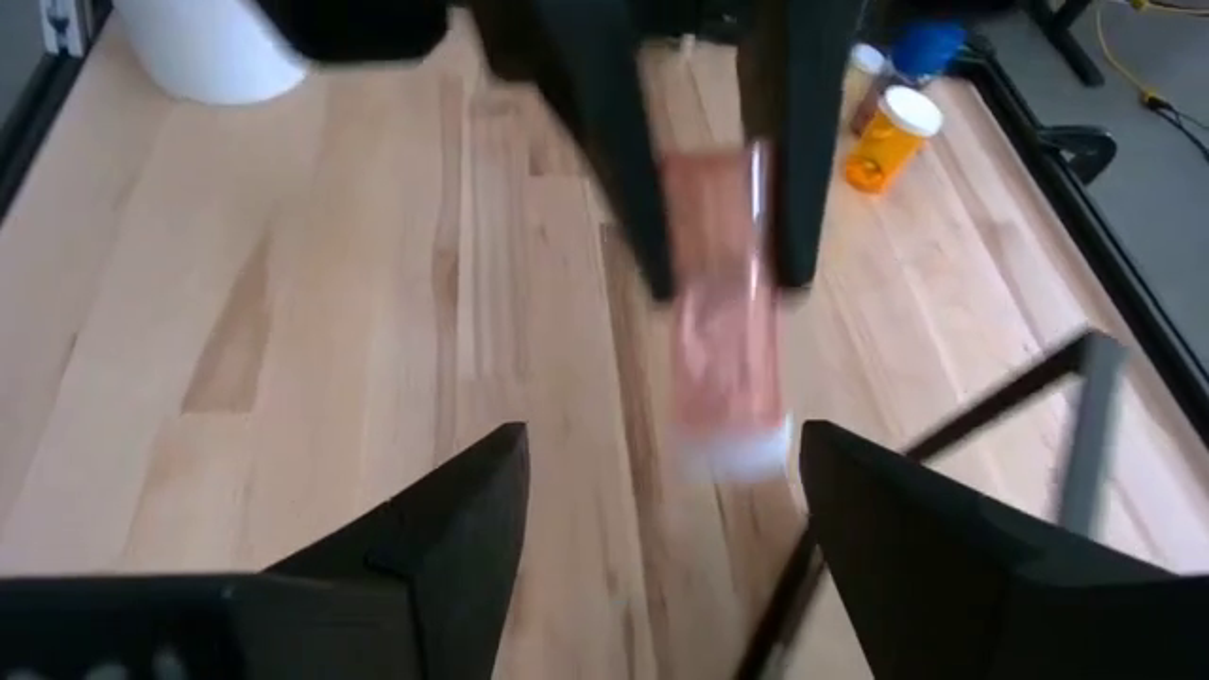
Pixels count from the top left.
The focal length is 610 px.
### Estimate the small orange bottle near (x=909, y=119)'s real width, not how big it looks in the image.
Measured across, the small orange bottle near (x=909, y=119) comes to 3.9 cm.

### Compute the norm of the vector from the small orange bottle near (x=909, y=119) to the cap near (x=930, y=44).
The small orange bottle near (x=909, y=119) and the cap near (x=930, y=44) sit about 7.3 cm from each other.

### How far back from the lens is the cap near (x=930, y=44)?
The estimated depth of the cap near (x=930, y=44) from the camera is 44.7 cm.

